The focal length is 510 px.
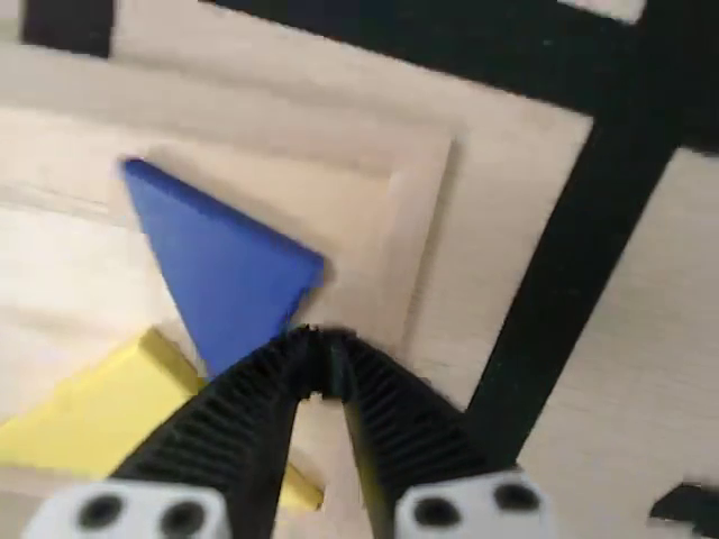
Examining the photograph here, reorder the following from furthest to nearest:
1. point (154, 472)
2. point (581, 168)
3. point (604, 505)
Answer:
point (604, 505)
point (581, 168)
point (154, 472)

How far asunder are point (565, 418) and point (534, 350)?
0.024 m

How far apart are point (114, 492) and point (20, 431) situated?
0.083m

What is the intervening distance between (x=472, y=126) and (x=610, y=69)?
0.027 m

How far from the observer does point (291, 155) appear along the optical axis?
0.107m

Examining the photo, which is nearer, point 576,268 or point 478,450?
point 478,450

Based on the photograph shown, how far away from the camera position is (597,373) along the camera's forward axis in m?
0.127

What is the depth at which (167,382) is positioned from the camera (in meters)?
0.122

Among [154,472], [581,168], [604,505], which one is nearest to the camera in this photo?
[154,472]

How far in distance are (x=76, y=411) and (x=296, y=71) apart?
3.88 inches

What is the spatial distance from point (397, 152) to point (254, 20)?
37mm

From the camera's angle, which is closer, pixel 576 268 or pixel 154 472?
pixel 154 472

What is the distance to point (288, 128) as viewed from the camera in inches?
4.10

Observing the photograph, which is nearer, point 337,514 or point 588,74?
point 588,74

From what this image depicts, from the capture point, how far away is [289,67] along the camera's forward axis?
99 mm

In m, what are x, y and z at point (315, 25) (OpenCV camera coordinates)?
(-0.007, -0.045, 0.096)

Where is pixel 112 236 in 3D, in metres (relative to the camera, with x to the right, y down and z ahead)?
(-0.054, -0.006, 0.115)

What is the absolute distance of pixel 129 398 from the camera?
0.125 metres

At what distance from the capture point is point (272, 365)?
0.109m

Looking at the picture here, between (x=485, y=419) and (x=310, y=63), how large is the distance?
0.097 metres

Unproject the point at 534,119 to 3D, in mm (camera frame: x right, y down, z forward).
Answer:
(36, -28, 101)

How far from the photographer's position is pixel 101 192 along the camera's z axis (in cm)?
11.0

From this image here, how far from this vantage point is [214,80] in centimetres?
10.1
